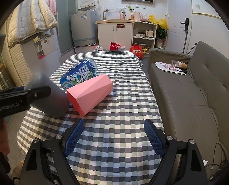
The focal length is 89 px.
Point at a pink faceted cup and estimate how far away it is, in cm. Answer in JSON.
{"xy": [89, 92], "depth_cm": 16.1}
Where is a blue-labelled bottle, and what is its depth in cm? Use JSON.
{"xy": [78, 75], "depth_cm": 20.0}
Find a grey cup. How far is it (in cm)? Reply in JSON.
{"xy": [48, 97], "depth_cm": 12.3}
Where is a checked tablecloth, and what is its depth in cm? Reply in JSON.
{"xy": [114, 128], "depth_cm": 16.3}
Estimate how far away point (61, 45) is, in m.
1.262
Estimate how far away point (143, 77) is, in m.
0.279
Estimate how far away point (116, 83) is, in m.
0.256
